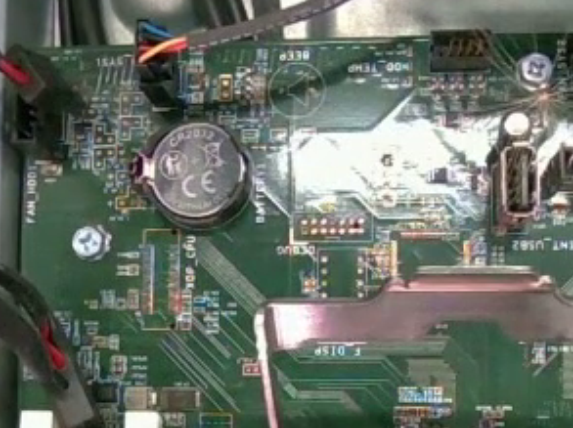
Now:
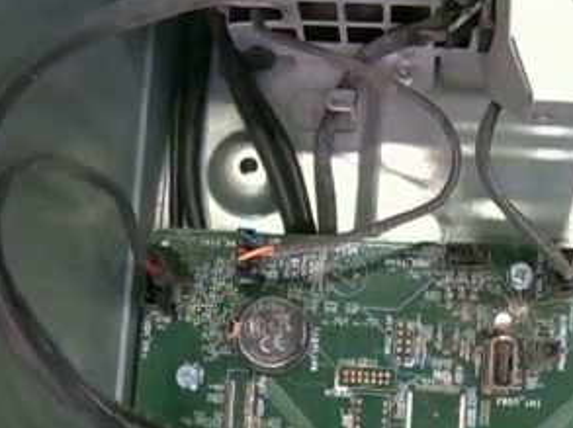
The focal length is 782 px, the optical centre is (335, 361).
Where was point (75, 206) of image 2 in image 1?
out of view
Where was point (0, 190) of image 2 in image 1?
out of view
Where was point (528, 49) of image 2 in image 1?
out of view
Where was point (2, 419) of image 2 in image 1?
out of view
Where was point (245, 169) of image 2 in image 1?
out of view
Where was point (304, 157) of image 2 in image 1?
out of view
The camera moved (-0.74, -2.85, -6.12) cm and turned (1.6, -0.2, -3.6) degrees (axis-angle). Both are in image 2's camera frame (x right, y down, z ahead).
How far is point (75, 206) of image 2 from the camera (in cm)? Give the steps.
Same point in image 1: out of view, so can't triangulate
Depth by eye ≈ 18.8 cm
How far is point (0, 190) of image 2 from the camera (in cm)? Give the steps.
Same point in image 1: out of view, so can't triangulate
Depth by eye ≈ 14.0 cm
